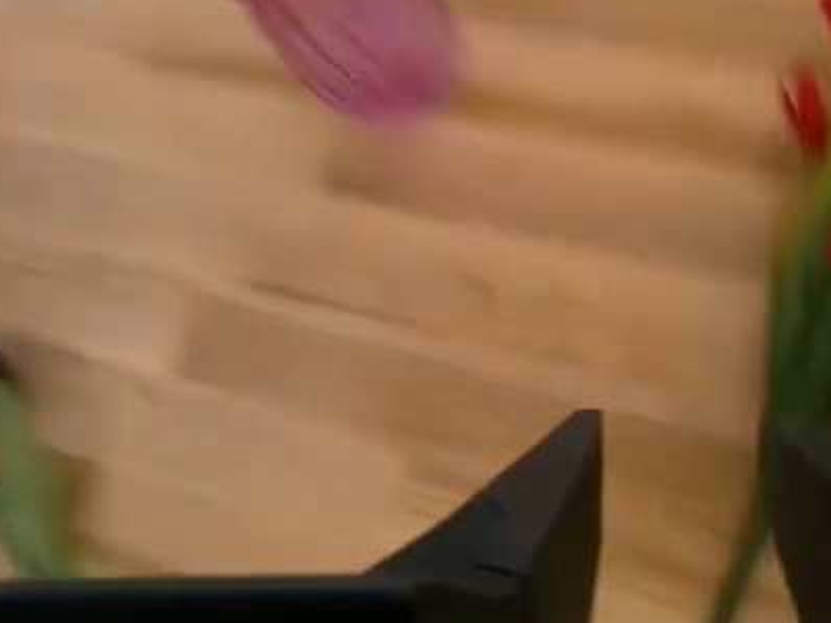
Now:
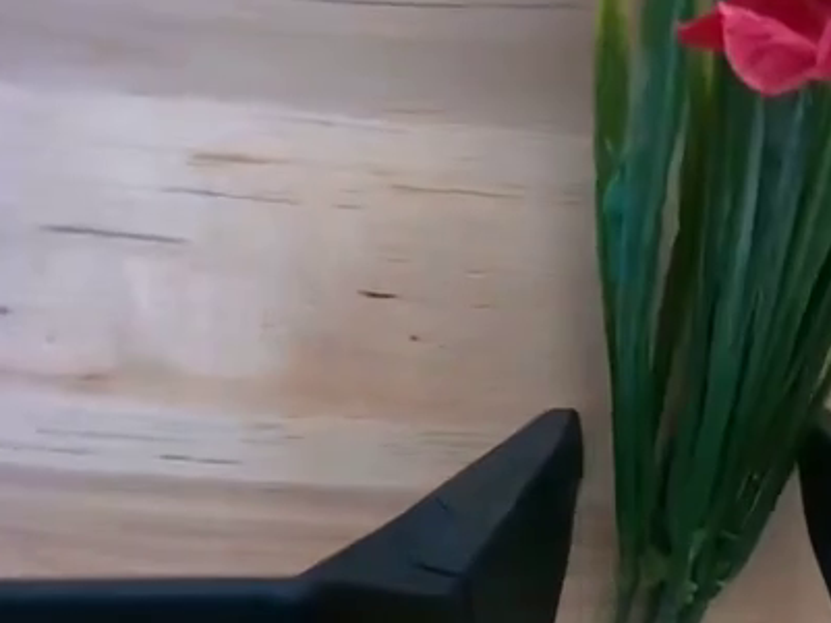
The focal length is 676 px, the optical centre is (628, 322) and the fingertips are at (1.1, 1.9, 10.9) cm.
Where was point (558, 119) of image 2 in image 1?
[752, 279]
